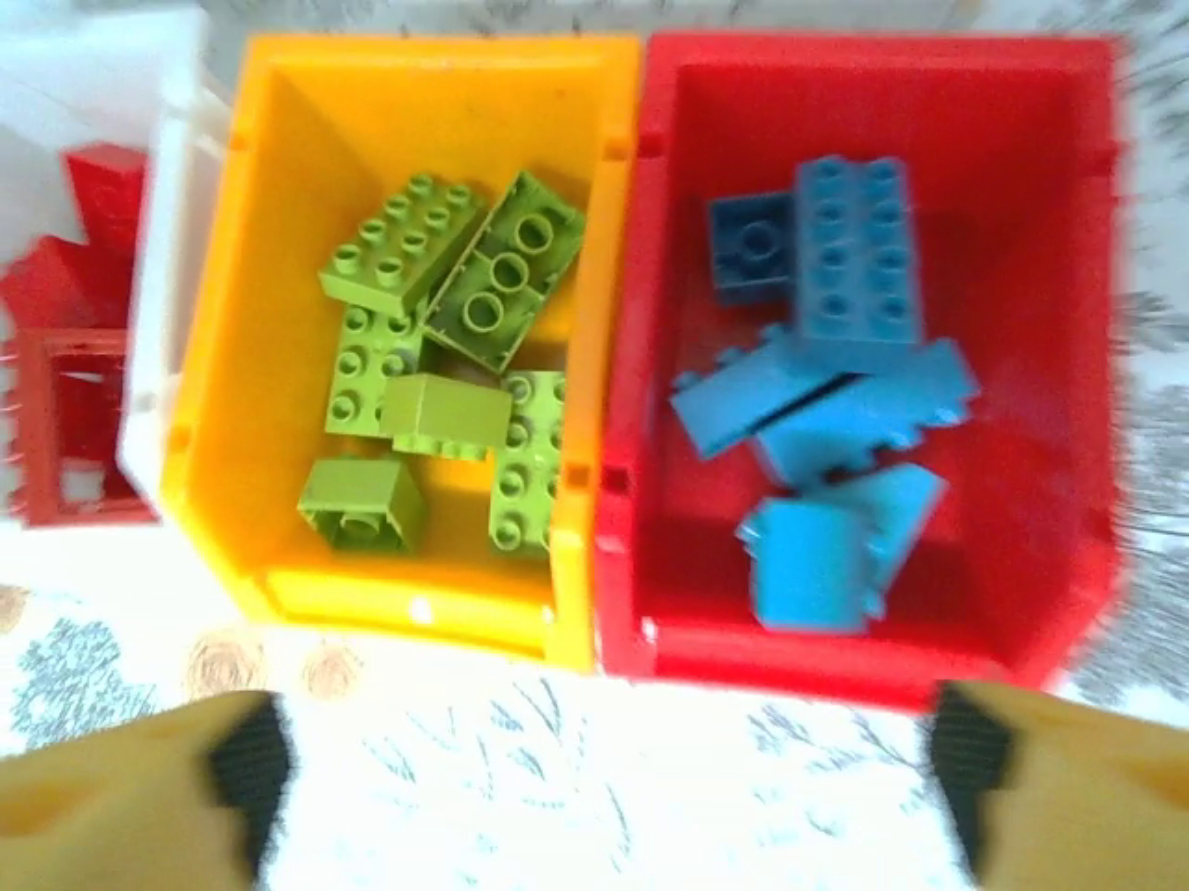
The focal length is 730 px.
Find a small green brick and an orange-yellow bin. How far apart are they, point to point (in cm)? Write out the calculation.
Small green brick: pixel (496, 288), depth ≈ 24.5 cm
Orange-yellow bin: pixel (340, 116), depth ≈ 23.2 cm
Difference in the image plane ≈ 7.2 cm
Depth difference = 24.5 − 23.2 = 1.3 cm
Distance = √(difference in the image plane² + depth difference²) = √(7.2² + 1.3²) = 7.3 cm
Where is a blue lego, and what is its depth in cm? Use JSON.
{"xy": [857, 296], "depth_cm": 20.3}
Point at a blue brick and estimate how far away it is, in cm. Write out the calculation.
Location: (874, 413)
Opposite edges: (768, 471), (969, 371)
Size in pixels = √((969 − 768)² + (471 − 371)²) = 225 px
Actual size ≈ 6.6 cm
Distance = focal length × actual size / size in pixels = 730 × 6.6 / 225 = 21.4 cm
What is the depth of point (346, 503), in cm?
23.1
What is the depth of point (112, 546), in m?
0.238
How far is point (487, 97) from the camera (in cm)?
21.6
